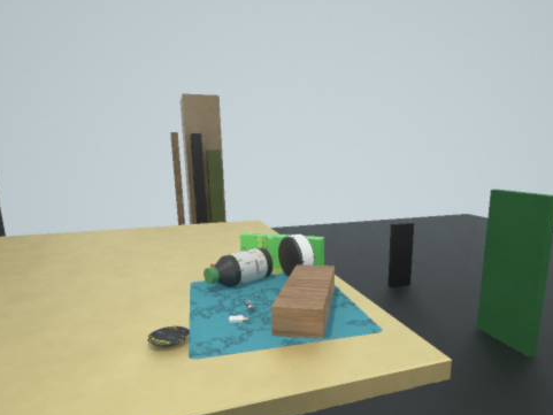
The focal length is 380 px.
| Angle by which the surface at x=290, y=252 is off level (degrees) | 90 |
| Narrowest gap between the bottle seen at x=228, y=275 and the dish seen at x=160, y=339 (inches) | 5.9 |
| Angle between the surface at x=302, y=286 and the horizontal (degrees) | 0 |
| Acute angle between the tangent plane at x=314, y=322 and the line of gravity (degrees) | 0 |
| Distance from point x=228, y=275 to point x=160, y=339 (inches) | 7.8 |
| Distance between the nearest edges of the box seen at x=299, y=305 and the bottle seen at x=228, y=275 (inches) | 2.5 |
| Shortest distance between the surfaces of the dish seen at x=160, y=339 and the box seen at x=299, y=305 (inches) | 4.3 |
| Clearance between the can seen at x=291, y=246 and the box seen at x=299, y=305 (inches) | 0.9 |
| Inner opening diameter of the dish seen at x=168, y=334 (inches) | 2.0 |
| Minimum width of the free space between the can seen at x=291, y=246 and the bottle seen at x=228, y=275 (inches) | 1.2 |
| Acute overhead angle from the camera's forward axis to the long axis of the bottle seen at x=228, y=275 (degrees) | 50 |
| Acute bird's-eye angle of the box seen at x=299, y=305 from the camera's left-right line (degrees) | 77 |
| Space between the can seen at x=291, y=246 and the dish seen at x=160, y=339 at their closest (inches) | 10.4 |
